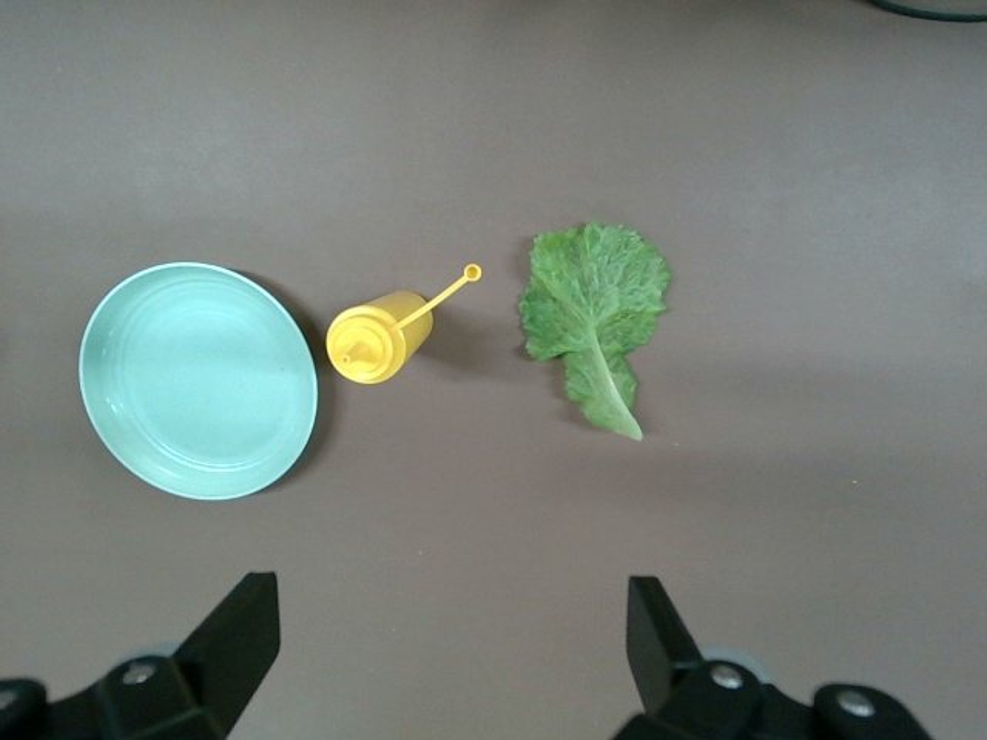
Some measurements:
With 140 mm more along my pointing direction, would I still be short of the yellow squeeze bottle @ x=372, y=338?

Yes

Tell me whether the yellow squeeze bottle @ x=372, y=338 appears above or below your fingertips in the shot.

Above

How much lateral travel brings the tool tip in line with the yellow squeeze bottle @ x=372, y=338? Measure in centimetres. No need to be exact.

6 cm to the left

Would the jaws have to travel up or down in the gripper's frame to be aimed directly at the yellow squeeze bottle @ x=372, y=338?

Up

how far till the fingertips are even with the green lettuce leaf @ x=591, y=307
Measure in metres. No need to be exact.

0.31 m

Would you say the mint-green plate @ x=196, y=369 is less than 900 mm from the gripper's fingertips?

Yes

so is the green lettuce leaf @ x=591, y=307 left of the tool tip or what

No

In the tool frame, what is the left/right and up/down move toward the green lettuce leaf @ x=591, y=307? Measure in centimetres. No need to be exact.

9 cm to the right, 7 cm up

